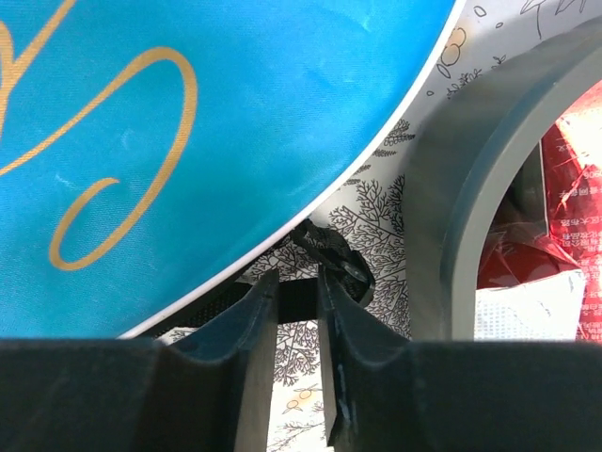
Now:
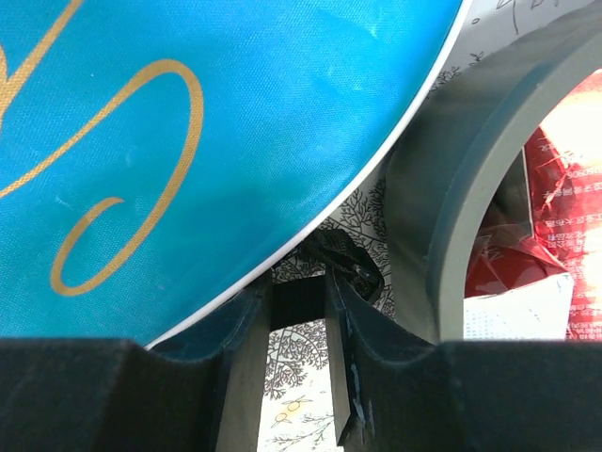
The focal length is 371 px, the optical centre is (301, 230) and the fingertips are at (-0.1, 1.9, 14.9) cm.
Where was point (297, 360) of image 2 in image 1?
[311, 348]
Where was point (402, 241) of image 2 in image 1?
[418, 236]
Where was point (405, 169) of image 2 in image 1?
[423, 166]
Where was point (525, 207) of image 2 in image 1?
[541, 206]
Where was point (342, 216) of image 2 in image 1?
[362, 209]
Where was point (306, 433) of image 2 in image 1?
[315, 422]
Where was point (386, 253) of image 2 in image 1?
[402, 249]
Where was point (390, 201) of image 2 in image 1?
[408, 197]
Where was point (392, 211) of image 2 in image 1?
[410, 206]
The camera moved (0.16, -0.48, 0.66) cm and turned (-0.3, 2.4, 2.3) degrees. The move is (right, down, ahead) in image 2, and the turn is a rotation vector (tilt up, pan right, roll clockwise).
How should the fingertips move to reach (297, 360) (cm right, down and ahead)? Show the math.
Same point in image 1: (311, 348)
Lens distortion: small
Without the rotation = (311, 348) rotated by (0.3, -2.4, -2.3) degrees = (300, 346)
Shift in y = 346 - 360 = -14 px
Pixels from centre = 346 - 230 = 116 px
Depth = (focal length * move down - pixels from centre * move ahead) / shift = (371 * (-0.48) - 116 * 0.66) / (-14) = (-178.08 - 76.56) / (-14) = -254.64 / (-14) = 18.2 cm
Right of the camera = (x - centre x) * depth / focal length = (297 - 301) * 18.2 / 371 = -0.2 cm
Down from the camera = (y - centre y) * depth / focal length = (360 - 230) * 18.2 / 371 = 6.4 cm
Offset = (right, down, depth) - fingertips = (-0.2, 6.4, 18.2) - (-0.1, 1.9, 14.9) = (-0.1, 4.5, 3.3) cm
Between the fingers? no
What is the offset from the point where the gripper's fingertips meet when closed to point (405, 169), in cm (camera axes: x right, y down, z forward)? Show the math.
Same point in image 1: (423, 166)
Lens distortion: small
Without the rotation = (423, 166) rotated by (0.3, -2.4, -2.3) degrees = (403, 160)
Shift in y = 160 - 169 = -9 px, too small to triangulate
Depth by eye ≈ 12.9 cm
Right of the camera = (x - centre x) * depth / focal length = (405 - 301) * 12.9 / 371 = 3.6 cm
Down from the camera = (y - centre y) * depth / focal length = (169 - 230) * 12.9 / 371 = -2.1 cm
Offset = (right, down, depth) - fingertips = (3.6, -2.1, 12.9) - (-0.1, 1.9, 14.9) = (3.7, -4.0, -2.0) cm
Between the fingers? no
